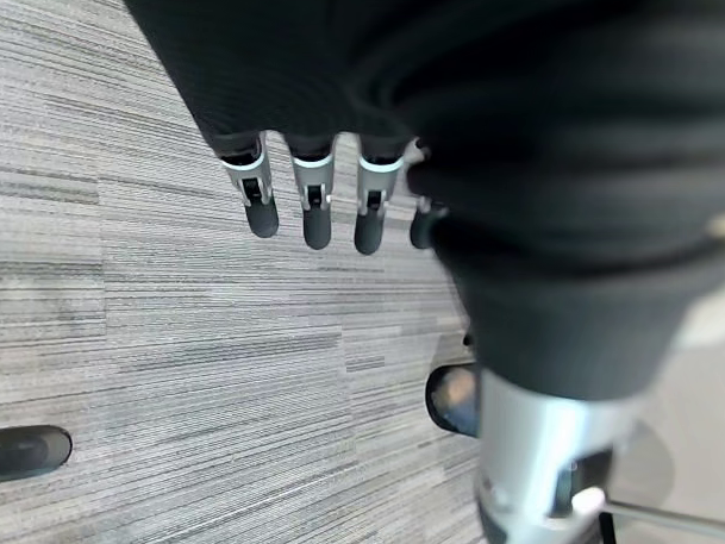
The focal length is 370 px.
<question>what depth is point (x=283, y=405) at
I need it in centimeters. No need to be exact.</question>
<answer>61</answer>
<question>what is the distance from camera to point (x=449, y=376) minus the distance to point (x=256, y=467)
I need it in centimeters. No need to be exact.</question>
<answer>26</answer>
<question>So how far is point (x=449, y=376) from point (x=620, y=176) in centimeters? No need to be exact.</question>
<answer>84</answer>
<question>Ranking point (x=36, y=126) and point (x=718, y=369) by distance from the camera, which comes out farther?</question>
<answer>point (x=718, y=369)</answer>
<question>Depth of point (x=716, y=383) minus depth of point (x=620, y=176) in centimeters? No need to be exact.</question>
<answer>97</answer>
